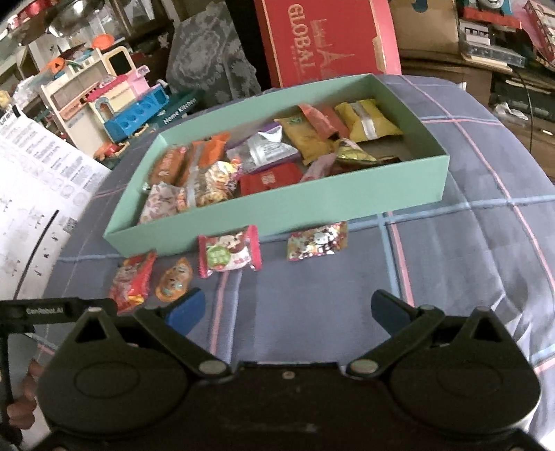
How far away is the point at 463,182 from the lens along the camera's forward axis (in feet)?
0.775

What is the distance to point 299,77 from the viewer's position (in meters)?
0.583

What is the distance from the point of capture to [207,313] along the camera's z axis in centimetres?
22.3

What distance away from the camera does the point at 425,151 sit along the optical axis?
9.35 inches

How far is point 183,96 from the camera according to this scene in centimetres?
93.7

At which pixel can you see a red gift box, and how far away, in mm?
[326, 41], 512 mm

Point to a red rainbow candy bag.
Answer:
[133, 281]

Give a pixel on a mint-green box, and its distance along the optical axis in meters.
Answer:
[263,215], 0.239 meters

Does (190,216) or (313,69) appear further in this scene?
(313,69)

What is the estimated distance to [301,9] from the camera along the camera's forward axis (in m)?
0.473

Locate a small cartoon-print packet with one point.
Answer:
[317, 241]

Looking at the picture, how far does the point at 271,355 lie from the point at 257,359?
0.012m

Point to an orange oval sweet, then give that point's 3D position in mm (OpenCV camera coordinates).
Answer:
[174,279], at (-113, 51, 237)

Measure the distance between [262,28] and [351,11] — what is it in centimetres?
24.4

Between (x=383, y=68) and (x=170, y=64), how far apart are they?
1027 mm

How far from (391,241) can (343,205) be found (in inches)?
2.15

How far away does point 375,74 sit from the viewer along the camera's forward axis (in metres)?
0.525

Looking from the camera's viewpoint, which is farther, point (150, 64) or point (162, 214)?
point (150, 64)

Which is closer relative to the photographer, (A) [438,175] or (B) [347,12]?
(A) [438,175]

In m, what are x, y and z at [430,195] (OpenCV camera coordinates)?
(0.140, -0.033, 0.225)

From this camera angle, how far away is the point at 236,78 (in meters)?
0.895

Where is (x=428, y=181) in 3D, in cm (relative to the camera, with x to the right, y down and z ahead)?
(13.1, -4.3, 21.3)

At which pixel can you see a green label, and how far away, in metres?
[225,253], 0.242 metres
